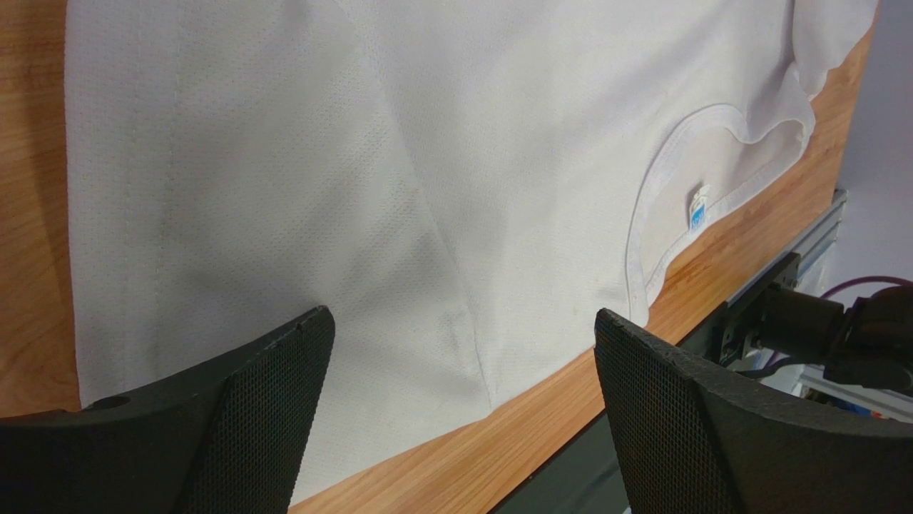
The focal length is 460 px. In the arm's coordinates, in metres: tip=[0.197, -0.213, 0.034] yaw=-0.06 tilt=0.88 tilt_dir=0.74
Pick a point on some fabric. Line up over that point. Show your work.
Fabric: pixel (423, 165)
Going straight down, the gripper lands at: (406, 293)
Offset right in the picture ≈ 0.007 m
Offset up in the picture ≈ 0.047 m
Picture right, in the arm's axes = (cos(yaw), sin(yaw)) = (cos(-0.06), sin(-0.06)) = (0.998, -0.060)
Picture up, in the arm's axes = (-sin(yaw), cos(yaw)) = (0.060, 0.998)
Move = offset right × picture right + offset up × picture up = 0.007 × (0.998, -0.060) + 0.047 × (0.060, 0.998) = (0.010, 0.046) m
Goal = tip + move = (0.197, -0.213) + (0.010, 0.046) = (0.207, -0.167) m
Distance to move = √(0.010² + 0.046²) = 0.047 m
Lined up already (within 0.02 m)? 0.047 ≥ 0.02, so no
